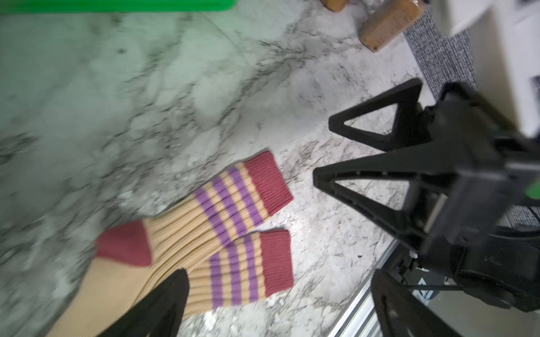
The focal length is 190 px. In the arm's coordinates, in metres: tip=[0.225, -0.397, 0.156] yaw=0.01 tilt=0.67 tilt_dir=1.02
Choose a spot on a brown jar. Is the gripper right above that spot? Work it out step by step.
Brown jar: at (385, 26)
Going straight down, the gripper lands at: (230, 226)
Offset right in the picture: about 0.222 m
Offset up in the picture: about 0.275 m
Picture right, in the arm's axes = (cos(yaw), sin(yaw)) = (cos(0.01), sin(0.01)) = (1.000, 0.010)
Picture up, in the arm's axes = (-sin(yaw), cos(yaw)) = (-0.010, 1.000)
Move = offset right * picture right + offset up * picture up = 0.222 * (1.000, 0.010) + 0.275 * (-0.010, 1.000) = (0.219, 0.277) m
Goal = tip + move = (0.225, -0.397) + (0.219, 0.277) = (0.444, -0.120) m
Distance to move = sqrt(0.219^2 + 0.277^2) = 0.353 m
Lined up (within 0.02 m)? 0.353 >= 0.02, so no
